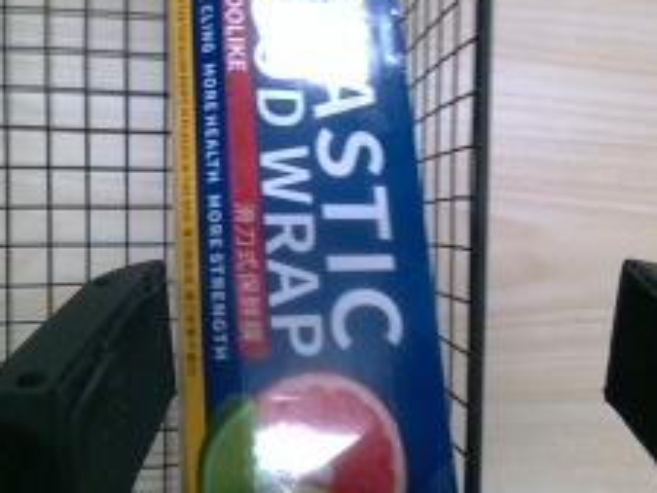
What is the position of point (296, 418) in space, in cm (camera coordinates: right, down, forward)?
(-0.5, 3.0, 10.8)

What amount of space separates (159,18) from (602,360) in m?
0.21

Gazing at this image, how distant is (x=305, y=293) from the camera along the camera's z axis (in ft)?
0.37

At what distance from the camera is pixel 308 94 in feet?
0.41

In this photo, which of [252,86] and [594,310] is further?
[594,310]

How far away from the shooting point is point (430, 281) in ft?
0.40

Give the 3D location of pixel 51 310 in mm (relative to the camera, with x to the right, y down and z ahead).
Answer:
(-94, 22, 213)

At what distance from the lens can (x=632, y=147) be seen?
0.809ft

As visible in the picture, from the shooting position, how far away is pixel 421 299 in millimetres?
120

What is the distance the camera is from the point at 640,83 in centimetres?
24.6

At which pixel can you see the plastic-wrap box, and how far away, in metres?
(319, 290), 0.115 metres

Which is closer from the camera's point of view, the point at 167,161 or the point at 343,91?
the point at 343,91

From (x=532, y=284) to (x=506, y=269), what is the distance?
1.2 cm

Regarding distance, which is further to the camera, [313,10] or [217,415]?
[313,10]

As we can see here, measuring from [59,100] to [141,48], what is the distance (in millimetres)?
32

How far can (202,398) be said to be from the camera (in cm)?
10.0

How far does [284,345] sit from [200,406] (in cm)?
1.8

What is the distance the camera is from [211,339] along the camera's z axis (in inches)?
3.90
